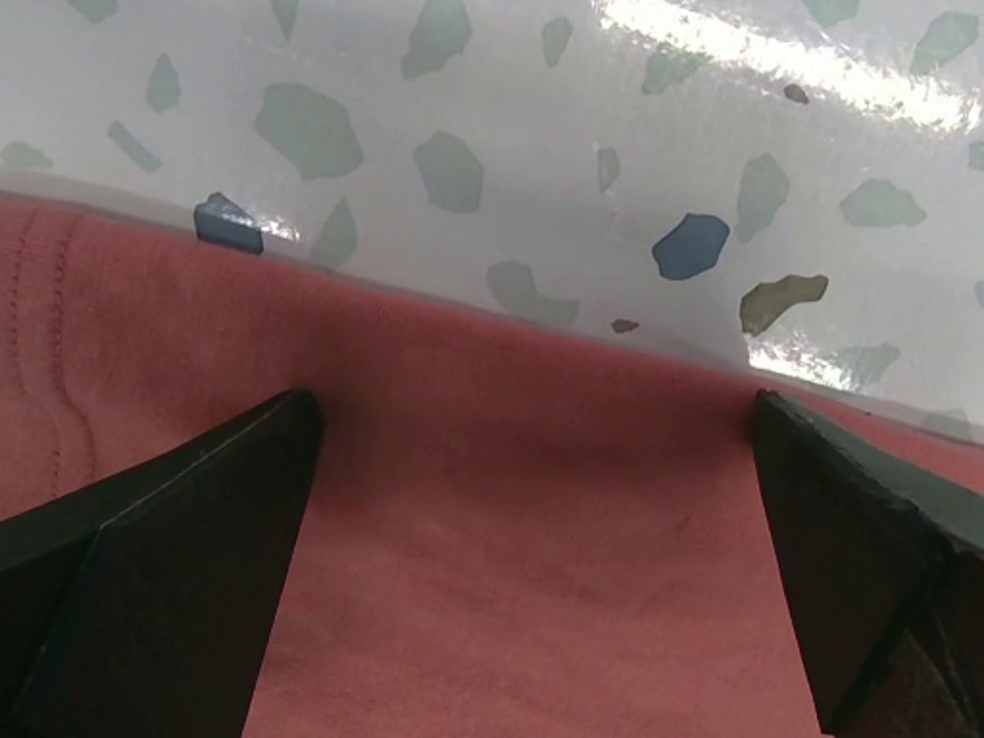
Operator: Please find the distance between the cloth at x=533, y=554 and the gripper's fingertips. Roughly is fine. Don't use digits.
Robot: four centimetres
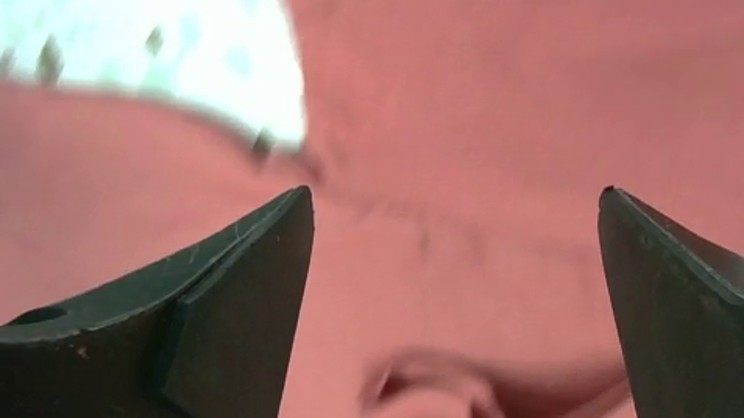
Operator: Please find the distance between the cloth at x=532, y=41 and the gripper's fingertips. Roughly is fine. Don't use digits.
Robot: eleven centimetres
